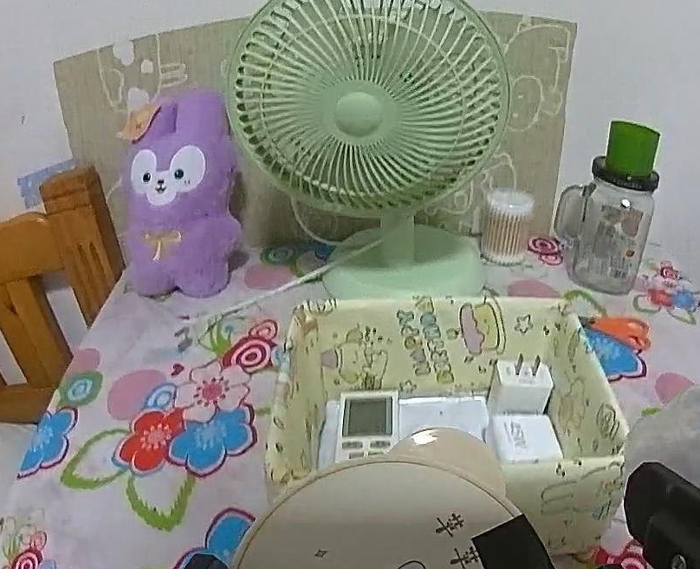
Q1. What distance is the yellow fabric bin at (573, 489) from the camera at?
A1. Depth: 242 mm.

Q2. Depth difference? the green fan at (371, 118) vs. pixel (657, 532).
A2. 296 mm.

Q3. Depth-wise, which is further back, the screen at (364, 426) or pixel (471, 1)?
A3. Pixel (471, 1) lies farther out.

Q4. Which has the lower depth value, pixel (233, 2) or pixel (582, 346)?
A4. Pixel (582, 346) is closer.

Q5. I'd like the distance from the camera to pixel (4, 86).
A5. Approximately 541 mm.

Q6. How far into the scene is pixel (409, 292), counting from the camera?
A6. The camera is 528 mm from pixel (409, 292).

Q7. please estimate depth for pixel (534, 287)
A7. The camera is 556 mm from pixel (534, 287).

